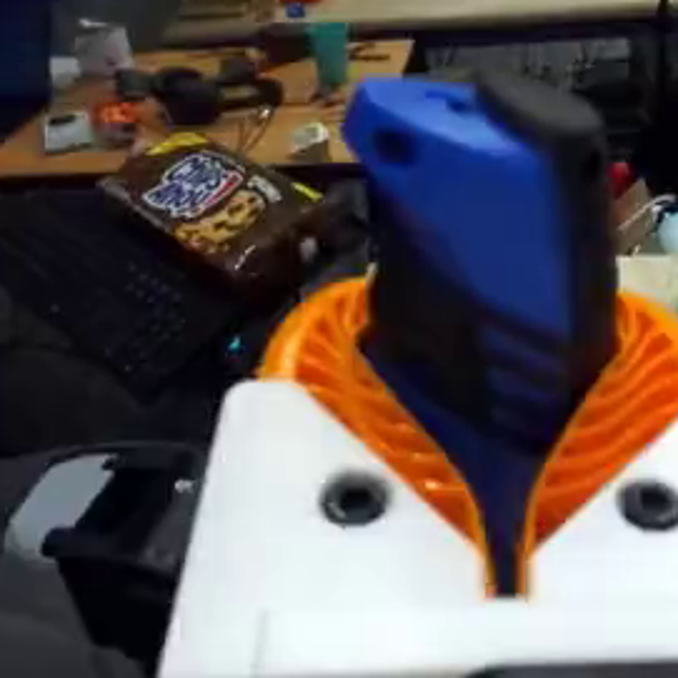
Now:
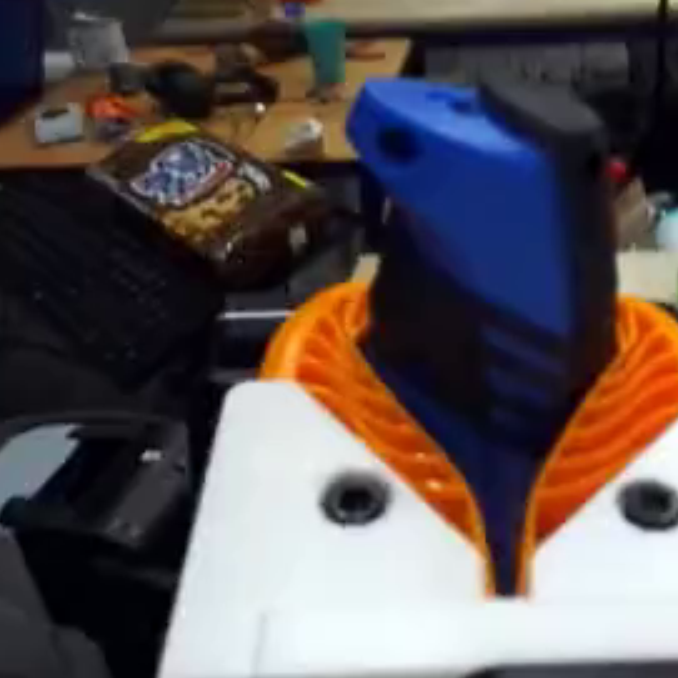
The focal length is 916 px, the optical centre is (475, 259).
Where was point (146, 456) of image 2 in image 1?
[179, 485]
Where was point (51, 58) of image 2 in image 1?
[57, 65]
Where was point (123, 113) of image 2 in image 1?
[131, 120]
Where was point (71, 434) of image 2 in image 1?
[106, 464]
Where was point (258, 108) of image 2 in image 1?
[263, 112]
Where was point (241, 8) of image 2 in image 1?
[244, 10]
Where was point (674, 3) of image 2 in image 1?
out of view
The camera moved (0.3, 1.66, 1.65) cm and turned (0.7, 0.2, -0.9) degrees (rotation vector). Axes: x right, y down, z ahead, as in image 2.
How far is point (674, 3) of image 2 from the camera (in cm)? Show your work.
Match in image 1: out of view, so can't triangulate
Depth: about 202.6 cm
